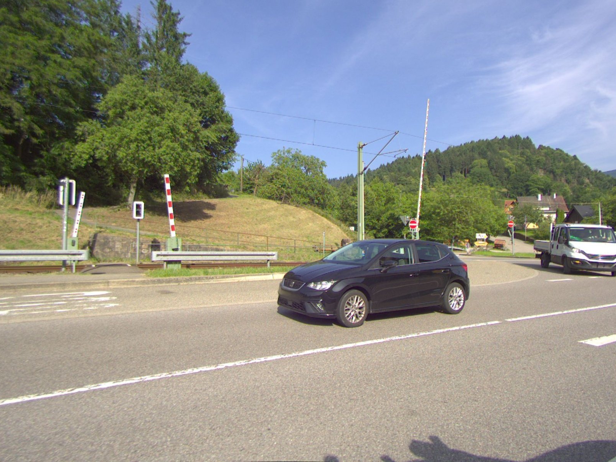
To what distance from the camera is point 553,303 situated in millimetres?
8808

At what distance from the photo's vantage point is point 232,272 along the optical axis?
12048 millimetres

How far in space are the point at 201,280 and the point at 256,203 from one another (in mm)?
29622

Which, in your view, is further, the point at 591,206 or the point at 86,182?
the point at 591,206

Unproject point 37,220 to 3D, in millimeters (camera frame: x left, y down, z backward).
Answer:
(14024, -512, -19023)

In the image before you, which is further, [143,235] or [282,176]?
[282,176]

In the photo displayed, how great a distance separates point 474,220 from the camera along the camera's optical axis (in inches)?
2679

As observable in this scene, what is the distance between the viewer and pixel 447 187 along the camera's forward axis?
65.5 m

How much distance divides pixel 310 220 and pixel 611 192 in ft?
205

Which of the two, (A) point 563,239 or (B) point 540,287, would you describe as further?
(A) point 563,239

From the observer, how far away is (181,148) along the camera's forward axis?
2544 centimetres

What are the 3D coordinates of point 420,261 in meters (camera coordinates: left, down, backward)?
(-2.04, 0.53, -7.00)

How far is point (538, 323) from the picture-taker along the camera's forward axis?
6.76 meters

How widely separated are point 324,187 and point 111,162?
115ft

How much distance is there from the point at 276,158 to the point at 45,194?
38.1 meters

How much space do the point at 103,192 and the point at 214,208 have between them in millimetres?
9430

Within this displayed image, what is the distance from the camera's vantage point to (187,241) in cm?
2172

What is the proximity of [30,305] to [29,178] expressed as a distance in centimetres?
2187

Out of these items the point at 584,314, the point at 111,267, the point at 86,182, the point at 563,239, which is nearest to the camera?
the point at 584,314

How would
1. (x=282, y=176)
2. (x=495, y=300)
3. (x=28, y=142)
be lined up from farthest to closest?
(x=282, y=176), (x=28, y=142), (x=495, y=300)

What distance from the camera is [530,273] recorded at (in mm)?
15956

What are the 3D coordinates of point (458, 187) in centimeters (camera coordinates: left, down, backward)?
(-2610, -727, -6724)

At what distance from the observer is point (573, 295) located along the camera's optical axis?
10.3 metres
